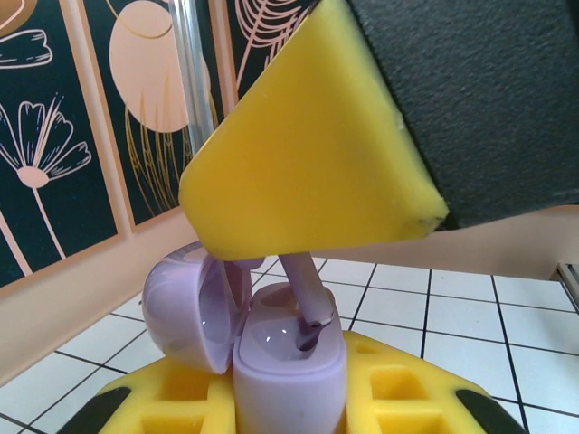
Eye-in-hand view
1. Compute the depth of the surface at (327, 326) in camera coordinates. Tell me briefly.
About 0.071 metres.
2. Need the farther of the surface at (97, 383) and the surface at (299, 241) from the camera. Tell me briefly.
That would be the surface at (97, 383).
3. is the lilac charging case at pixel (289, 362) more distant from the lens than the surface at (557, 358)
nope
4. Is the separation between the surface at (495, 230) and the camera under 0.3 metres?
nope
